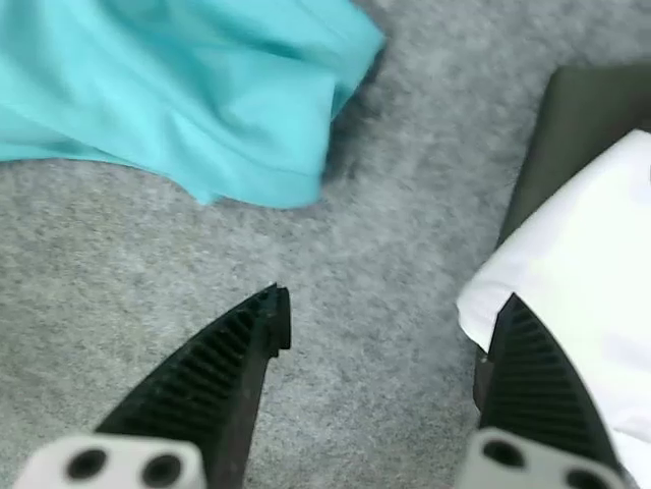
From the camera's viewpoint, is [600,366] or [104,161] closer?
[600,366]

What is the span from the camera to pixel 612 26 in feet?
0.501

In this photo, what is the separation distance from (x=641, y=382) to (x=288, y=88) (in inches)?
6.28

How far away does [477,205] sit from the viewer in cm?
18.4

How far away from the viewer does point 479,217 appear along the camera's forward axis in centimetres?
18.6

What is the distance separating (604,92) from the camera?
15.1 centimetres

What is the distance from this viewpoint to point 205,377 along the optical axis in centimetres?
9.5

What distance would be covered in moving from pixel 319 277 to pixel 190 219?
0.061m

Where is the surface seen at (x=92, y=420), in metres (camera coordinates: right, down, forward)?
(-0.126, 0.100, 0.257)

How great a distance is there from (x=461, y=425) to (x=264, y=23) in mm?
210

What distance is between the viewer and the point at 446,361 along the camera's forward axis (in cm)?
22.1

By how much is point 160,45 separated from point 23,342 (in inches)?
6.67

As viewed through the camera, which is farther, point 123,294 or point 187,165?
point 123,294

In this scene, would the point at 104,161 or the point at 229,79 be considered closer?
the point at 229,79

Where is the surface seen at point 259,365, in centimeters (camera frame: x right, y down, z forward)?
(-1.4, 3.0, 11.0)

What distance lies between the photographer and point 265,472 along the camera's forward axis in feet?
0.872

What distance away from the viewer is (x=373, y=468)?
10.21 inches

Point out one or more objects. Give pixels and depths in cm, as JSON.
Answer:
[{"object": "dark cloth", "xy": [570, 122], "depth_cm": 15.7}]
